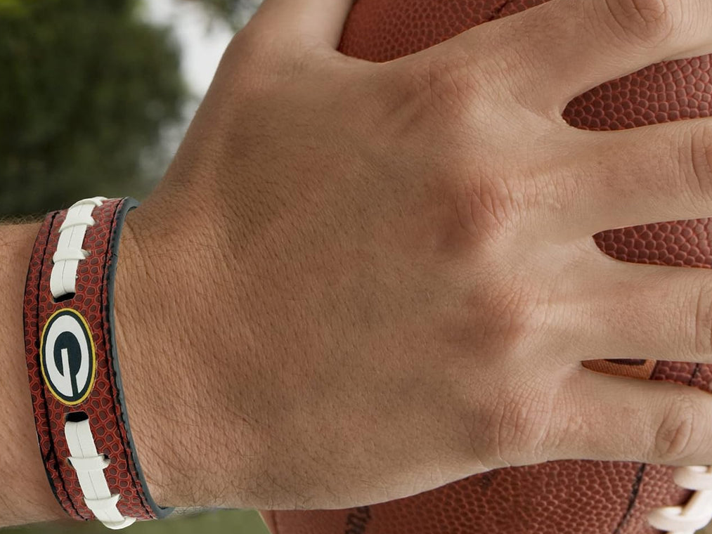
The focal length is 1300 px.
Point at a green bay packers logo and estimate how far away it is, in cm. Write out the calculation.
Position in the image: (68, 356)
Edges: (64, 309), (71, 405)
Span in the image = √((71 − 64)² + (405 − 309)²) = 96 px
True span ≈ 2.0 cm
Distance = focal length × true span ÷ span in the image = 1300 × 2.0 ÷ 96 = 27.1 cm
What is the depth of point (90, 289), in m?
0.27
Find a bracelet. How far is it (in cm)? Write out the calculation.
Position in the image: (81, 366)
Edges: (69, 209), (99, 520)
Span in the image = √((99 − 69)² + (520 − 209)²) = 312 px
True span ≈ 6.4 cm
Distance = focal length × true span ÷ span in the image = 1300 × 6.4 ÷ 312 = 26.7 cm
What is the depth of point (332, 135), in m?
0.27
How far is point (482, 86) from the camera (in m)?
0.26
